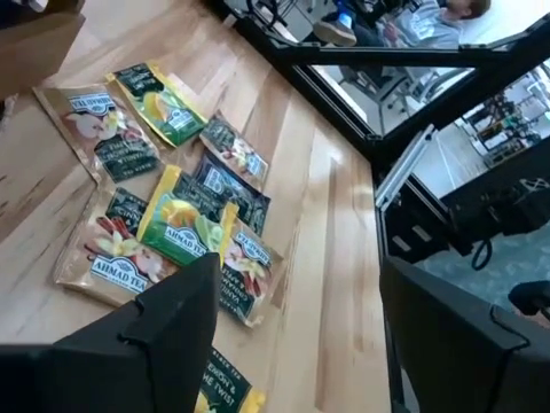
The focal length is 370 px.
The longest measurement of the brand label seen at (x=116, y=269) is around 0.03 m.
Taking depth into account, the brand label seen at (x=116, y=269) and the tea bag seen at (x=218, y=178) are 0.13 m apart.
